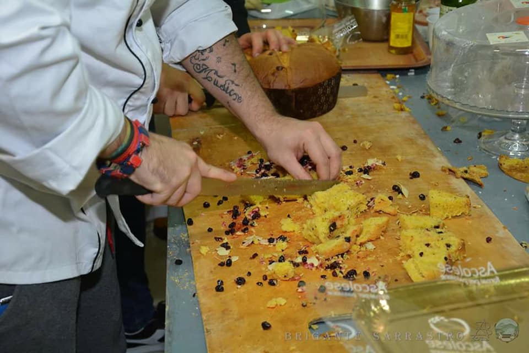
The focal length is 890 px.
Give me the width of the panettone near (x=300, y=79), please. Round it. I'd estimate 0.2 m.
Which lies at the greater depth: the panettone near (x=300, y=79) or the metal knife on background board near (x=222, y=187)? The panettone is the farther one.
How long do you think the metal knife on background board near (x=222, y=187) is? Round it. close to 0.4 m
